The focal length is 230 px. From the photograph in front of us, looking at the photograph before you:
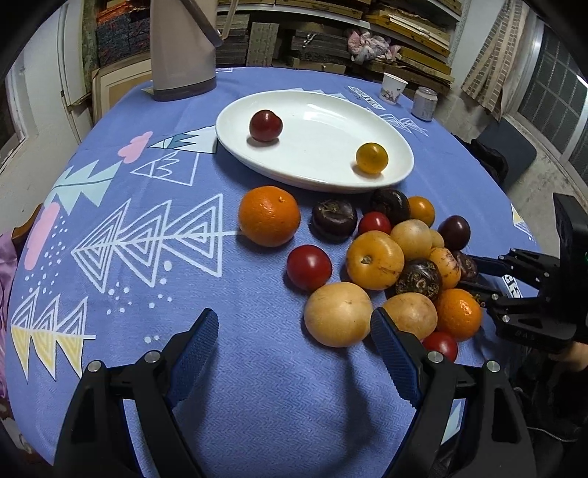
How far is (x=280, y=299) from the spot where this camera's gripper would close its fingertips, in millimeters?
30

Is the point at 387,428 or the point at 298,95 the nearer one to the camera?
the point at 387,428

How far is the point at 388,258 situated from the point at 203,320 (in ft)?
0.405

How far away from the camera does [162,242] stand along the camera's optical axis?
16.8 cm

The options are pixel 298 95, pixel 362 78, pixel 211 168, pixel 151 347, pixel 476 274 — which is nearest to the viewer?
pixel 151 347

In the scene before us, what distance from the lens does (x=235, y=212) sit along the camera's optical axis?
19.7 centimetres

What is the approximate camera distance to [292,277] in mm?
151

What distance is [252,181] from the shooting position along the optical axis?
222 millimetres

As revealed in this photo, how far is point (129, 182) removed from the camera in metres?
0.203

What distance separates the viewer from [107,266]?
0.477 ft

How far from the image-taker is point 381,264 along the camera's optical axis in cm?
14.9

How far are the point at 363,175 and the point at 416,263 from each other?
132mm

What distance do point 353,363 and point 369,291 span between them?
0.058 meters

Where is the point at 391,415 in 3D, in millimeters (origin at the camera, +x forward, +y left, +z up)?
(115, -67, -114)

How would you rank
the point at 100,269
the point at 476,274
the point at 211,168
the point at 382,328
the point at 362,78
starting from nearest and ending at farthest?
the point at 382,328, the point at 100,269, the point at 476,274, the point at 211,168, the point at 362,78

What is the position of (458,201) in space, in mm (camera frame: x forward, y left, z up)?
(274, -250, 75)

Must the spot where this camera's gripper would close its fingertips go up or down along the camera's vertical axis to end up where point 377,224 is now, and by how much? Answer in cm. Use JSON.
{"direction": "up", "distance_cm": 5.6}

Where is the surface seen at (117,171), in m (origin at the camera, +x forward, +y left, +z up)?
(0.212, 0.229, 0.103)

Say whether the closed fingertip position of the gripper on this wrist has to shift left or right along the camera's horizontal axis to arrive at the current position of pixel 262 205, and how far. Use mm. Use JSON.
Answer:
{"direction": "left", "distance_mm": 22}

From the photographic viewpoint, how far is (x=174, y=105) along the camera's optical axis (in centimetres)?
33.5

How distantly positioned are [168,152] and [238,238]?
0.577 ft

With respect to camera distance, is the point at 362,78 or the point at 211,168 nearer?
the point at 211,168

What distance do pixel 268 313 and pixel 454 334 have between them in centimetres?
14.0

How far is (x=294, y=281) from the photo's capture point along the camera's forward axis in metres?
0.152

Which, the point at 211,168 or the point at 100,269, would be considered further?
the point at 211,168

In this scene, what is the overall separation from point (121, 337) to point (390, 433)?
201 millimetres

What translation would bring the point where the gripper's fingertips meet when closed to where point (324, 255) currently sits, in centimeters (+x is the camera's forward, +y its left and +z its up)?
(2.3, -2.0, 3.1)
